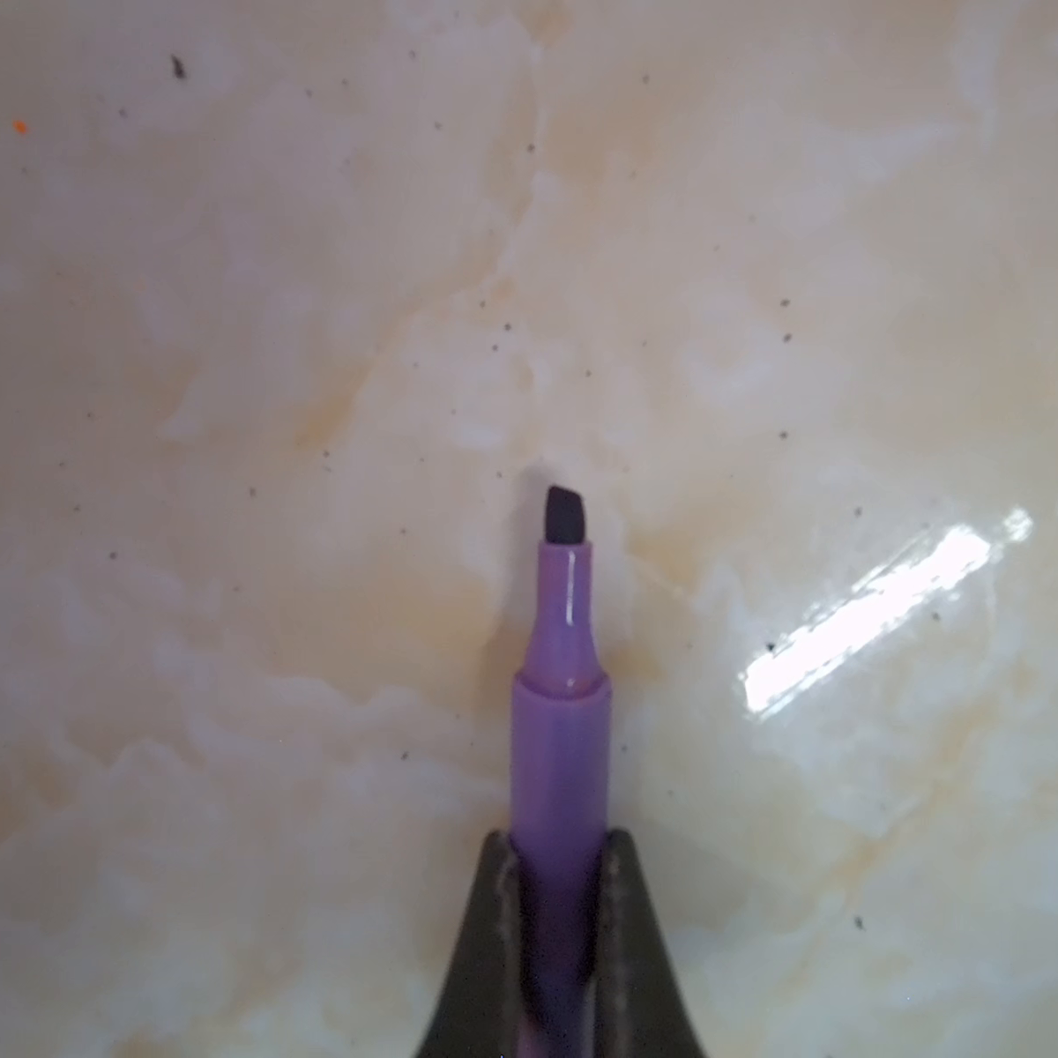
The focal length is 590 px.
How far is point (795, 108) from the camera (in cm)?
8.4
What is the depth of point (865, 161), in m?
0.08
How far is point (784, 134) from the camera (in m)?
0.09
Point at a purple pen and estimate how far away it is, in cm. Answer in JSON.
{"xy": [561, 689], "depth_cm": 8.5}
